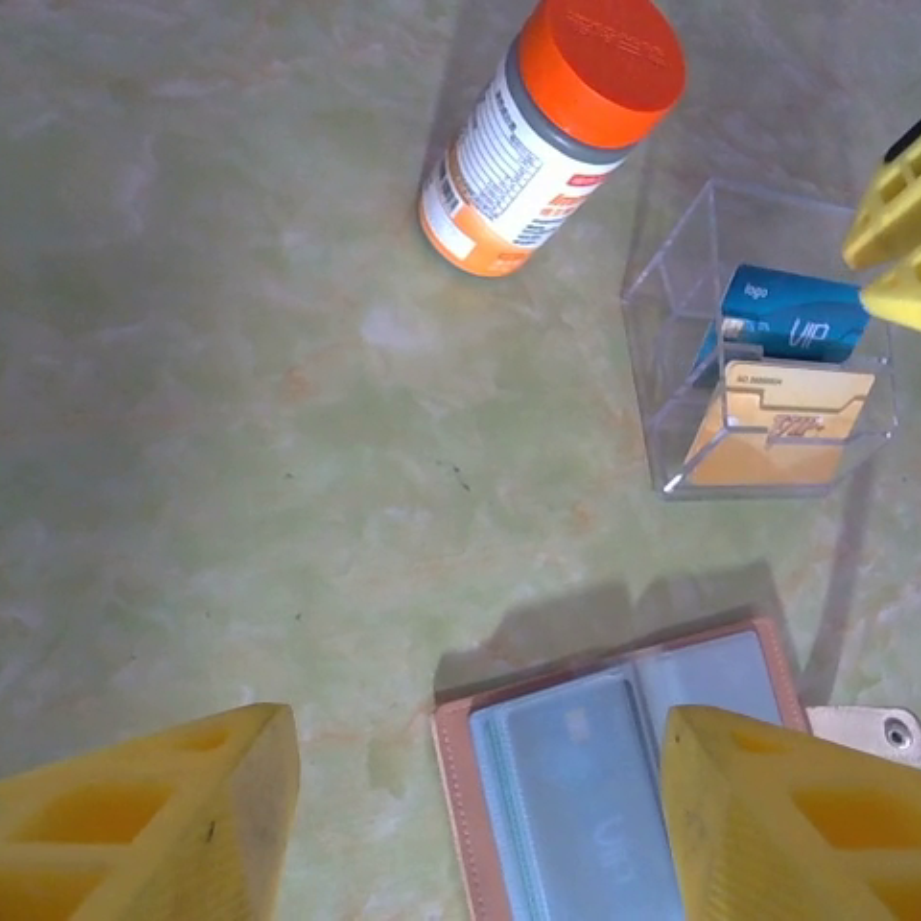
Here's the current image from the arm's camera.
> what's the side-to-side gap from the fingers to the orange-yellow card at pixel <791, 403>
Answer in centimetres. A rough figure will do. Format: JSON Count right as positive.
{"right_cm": 13}
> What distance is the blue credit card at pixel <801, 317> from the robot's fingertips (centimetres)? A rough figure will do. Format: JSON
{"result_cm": 28}
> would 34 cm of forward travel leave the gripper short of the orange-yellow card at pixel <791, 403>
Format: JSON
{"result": false}
